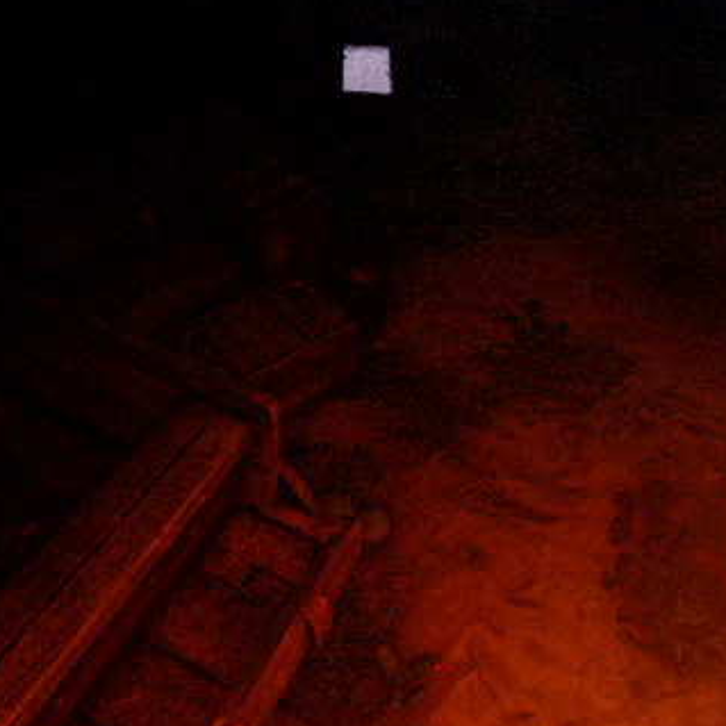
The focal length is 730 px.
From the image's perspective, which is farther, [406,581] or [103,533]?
[406,581]

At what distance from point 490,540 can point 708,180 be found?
185 inches

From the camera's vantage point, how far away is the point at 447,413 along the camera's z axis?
513 centimetres

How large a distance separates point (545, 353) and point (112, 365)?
3.10 m

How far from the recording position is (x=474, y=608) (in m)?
4.32

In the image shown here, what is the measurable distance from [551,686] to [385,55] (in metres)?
6.63

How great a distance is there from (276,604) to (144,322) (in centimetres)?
216

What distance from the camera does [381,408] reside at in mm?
5181

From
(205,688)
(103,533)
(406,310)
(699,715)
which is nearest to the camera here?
(103,533)

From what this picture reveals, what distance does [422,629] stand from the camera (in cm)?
425

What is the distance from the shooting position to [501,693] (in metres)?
4.02

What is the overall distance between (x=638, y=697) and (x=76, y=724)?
8.82 ft

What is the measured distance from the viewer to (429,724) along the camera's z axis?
3.95m

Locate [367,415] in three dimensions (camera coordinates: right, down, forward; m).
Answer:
(0.06, 0.33, 5.14)

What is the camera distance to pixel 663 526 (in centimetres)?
454

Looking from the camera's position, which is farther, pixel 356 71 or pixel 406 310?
pixel 356 71

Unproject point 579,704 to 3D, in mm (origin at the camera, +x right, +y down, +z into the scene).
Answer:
(1149, 1737, 4003)

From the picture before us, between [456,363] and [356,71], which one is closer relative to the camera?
[456,363]

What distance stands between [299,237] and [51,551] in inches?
111

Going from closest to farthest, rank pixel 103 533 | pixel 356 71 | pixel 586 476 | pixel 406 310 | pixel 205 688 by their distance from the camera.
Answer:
pixel 103 533 < pixel 205 688 < pixel 586 476 < pixel 406 310 < pixel 356 71

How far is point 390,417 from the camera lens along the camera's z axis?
202 inches

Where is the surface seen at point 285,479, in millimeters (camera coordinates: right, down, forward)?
(-346, 527, 3724)

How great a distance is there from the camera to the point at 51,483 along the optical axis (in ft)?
12.2
